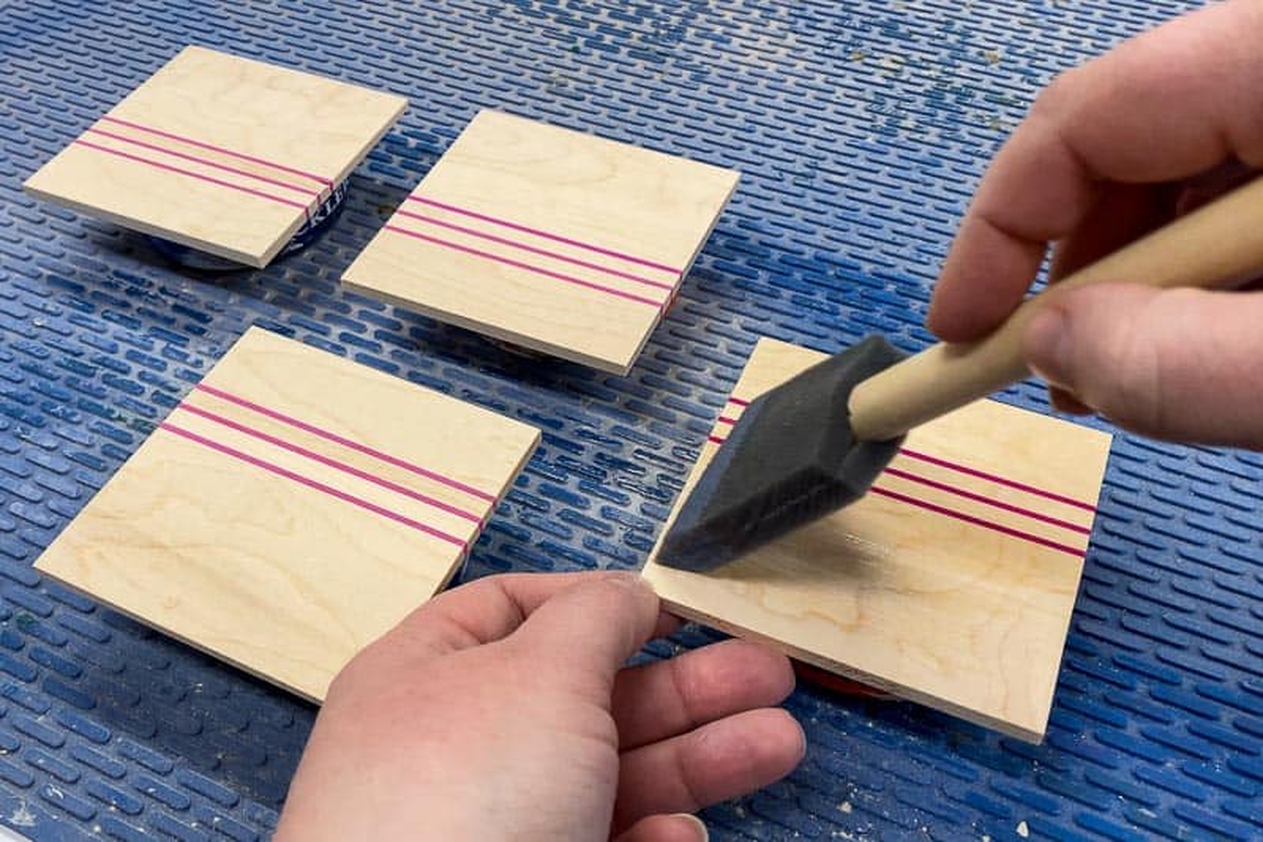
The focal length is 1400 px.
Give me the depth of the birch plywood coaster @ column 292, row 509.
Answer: I'd estimate 34.2 cm.
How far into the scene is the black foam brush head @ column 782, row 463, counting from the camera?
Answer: The black foam brush head @ column 782, row 463 sits about 29.7 cm away.
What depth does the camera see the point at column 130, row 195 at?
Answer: Around 40.9 cm.
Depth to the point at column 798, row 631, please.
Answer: The depth is 30.9 cm.
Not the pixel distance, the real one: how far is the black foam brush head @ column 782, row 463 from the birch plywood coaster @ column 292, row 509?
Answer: Roughly 12.4 cm in a straight line.
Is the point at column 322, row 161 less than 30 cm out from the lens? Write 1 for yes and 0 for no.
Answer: 0
